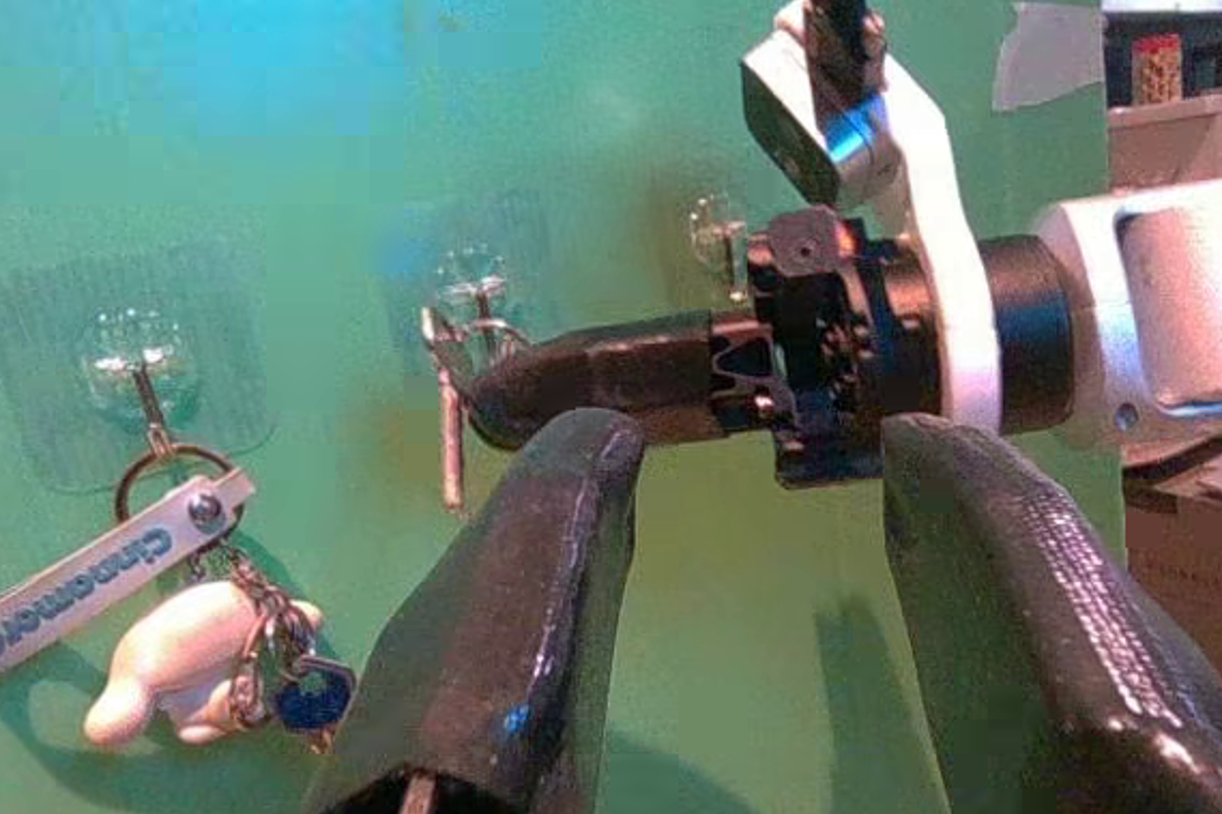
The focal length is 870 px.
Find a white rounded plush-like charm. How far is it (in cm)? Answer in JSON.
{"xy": [187, 658], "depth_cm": 20.7}
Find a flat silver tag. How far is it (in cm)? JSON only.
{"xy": [110, 570], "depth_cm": 20.5}
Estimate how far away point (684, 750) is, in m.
0.320
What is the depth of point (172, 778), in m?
0.228
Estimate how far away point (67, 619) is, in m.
0.203
